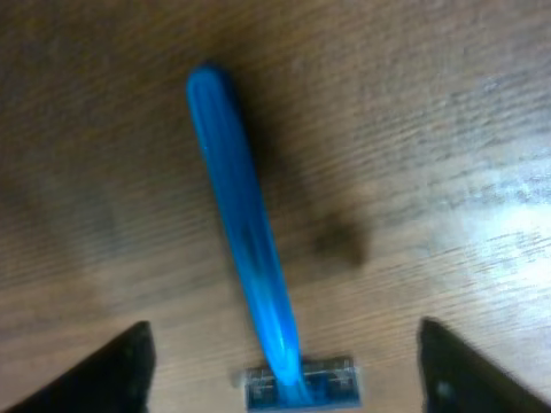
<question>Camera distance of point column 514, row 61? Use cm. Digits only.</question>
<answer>8.8</answer>
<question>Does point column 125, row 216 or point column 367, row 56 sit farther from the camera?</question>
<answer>point column 125, row 216</answer>
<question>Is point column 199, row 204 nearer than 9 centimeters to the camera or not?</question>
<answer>no</answer>
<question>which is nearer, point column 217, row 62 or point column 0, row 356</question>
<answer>point column 217, row 62</answer>
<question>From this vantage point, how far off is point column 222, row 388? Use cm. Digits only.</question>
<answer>14.5</answer>
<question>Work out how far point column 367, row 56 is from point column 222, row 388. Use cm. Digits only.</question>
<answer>12.8</answer>
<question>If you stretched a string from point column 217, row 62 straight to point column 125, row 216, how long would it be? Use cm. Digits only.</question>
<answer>5.5</answer>
